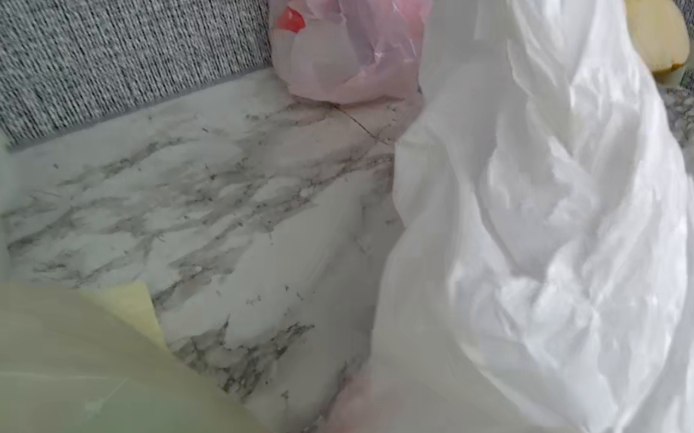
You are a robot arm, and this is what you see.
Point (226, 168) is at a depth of 51.5 centimetres.
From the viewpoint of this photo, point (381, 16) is 49.2 centimetres away.
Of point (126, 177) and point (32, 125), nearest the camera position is point (126, 177).
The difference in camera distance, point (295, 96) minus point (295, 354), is 20.7 centimetres.
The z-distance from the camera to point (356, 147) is 52.2 centimetres.
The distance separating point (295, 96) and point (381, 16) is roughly 13.9 centimetres.
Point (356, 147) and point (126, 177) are 19.2 centimetres apart.
